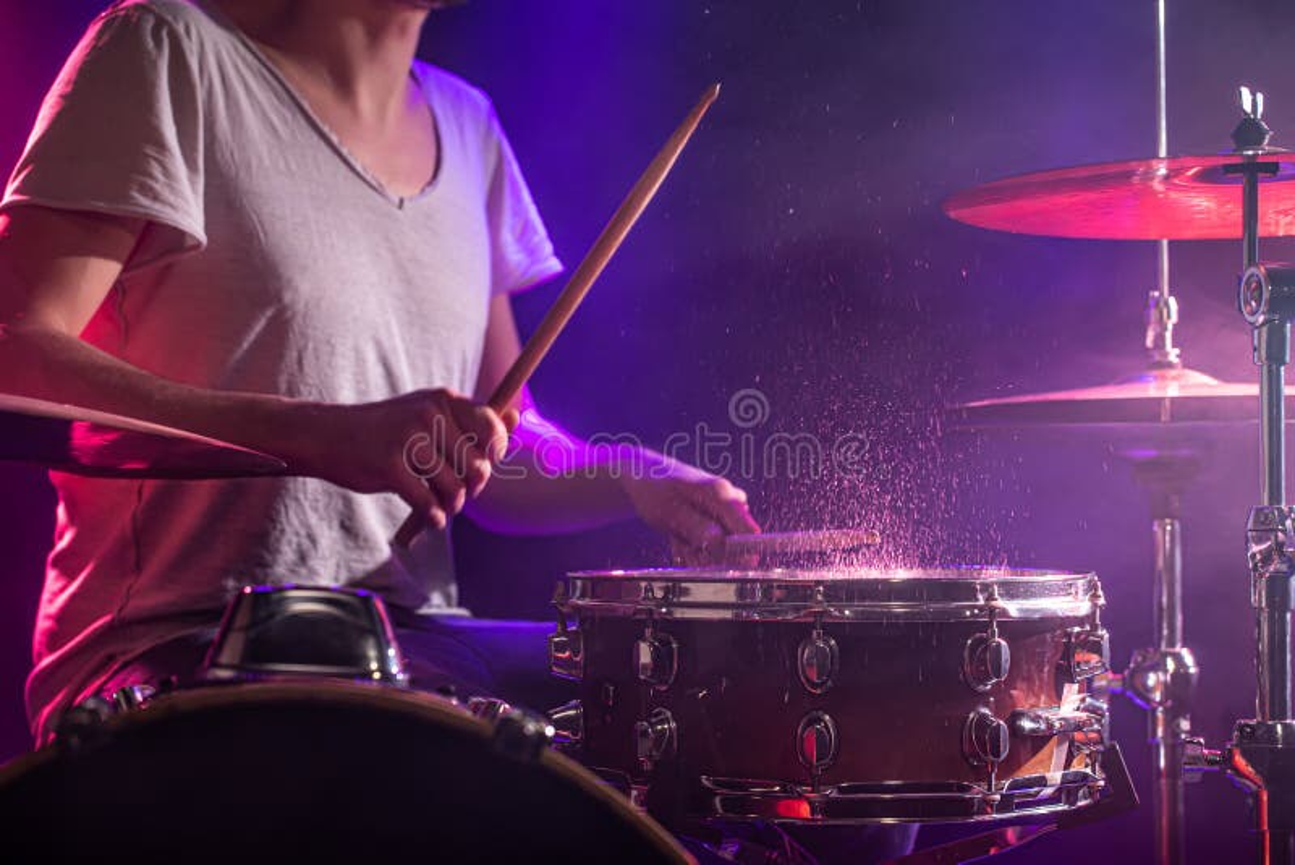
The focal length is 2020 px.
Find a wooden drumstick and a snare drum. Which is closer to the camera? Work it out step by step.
Wooden drumstick: at (586, 276), depth ≈ 151.8 cm
Snare drum: at (836, 690), depth ≈ 131.7 cm
Compare the depths: 131.7 < 151.8
Answer: snare drum
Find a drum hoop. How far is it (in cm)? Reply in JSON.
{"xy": [834, 592], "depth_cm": 131.4}
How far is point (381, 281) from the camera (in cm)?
165.9
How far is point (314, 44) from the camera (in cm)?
167.4
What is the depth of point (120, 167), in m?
1.454
